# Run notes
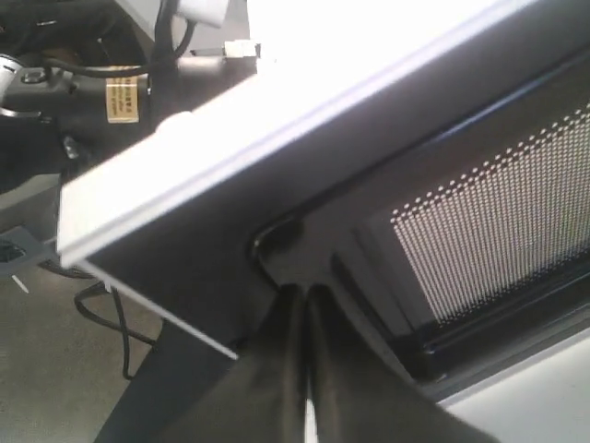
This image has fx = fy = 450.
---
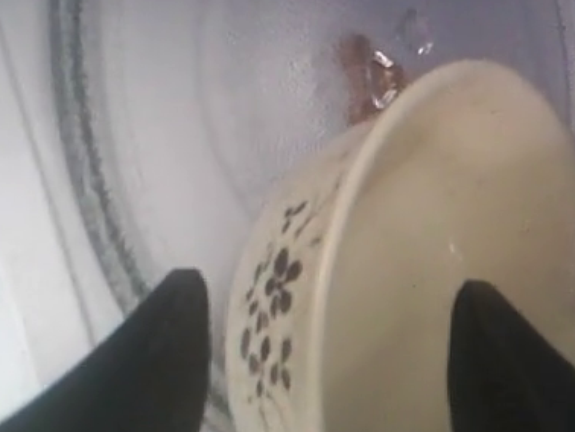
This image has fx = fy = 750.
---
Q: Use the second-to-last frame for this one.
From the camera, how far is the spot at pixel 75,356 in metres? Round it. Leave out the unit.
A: 1.6
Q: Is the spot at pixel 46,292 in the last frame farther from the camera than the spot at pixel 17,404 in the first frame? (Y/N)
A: N.
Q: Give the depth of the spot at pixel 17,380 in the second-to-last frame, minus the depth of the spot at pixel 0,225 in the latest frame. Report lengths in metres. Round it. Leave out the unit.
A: 1.4
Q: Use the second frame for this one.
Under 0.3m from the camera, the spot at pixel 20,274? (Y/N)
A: Y.
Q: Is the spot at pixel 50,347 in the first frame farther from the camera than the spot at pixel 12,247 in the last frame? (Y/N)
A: Y.
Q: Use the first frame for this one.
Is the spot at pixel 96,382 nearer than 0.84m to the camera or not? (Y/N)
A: N.
